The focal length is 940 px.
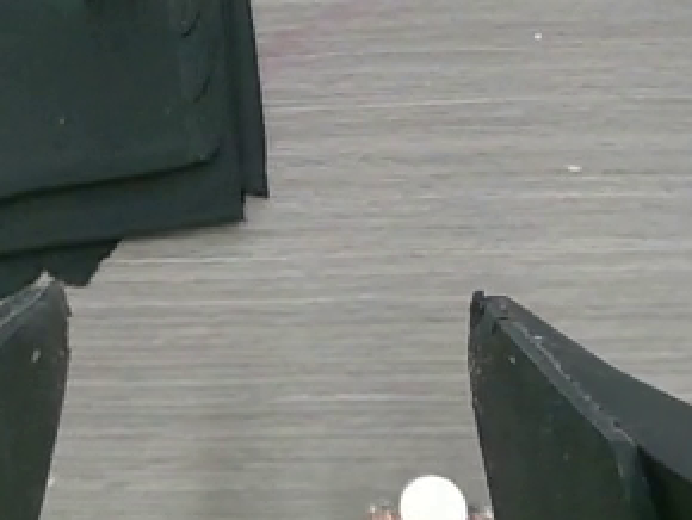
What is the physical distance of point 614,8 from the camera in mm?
379

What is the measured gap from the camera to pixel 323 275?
0.326 metres

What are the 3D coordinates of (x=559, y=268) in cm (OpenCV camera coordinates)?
(7.2, 0.2, 32.5)

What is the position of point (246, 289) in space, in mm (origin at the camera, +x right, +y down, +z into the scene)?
(-35, 10, 324)

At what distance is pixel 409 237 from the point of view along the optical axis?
332mm

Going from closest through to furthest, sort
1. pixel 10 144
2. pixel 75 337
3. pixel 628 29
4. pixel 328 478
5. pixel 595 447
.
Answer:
1. pixel 595 447
2. pixel 328 478
3. pixel 75 337
4. pixel 10 144
5. pixel 628 29

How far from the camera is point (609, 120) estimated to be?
13.91 inches

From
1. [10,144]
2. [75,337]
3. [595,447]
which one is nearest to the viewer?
[595,447]

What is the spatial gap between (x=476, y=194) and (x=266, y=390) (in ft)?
0.340

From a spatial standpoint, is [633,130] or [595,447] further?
[633,130]

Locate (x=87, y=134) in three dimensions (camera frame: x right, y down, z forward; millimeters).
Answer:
(-98, -48, 347)

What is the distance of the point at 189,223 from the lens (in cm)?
33.1

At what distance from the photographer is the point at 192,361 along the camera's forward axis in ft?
1.024

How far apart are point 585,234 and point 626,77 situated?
0.240ft

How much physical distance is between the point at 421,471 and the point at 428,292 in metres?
0.061

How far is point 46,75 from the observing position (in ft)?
1.194

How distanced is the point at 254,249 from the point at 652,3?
19.1 centimetres

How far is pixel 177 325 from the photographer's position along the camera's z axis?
319mm

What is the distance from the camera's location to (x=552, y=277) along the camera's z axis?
12.72 inches

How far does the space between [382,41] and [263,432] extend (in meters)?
0.167

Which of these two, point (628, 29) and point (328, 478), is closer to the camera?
point (328, 478)

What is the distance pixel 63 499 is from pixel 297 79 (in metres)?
0.179
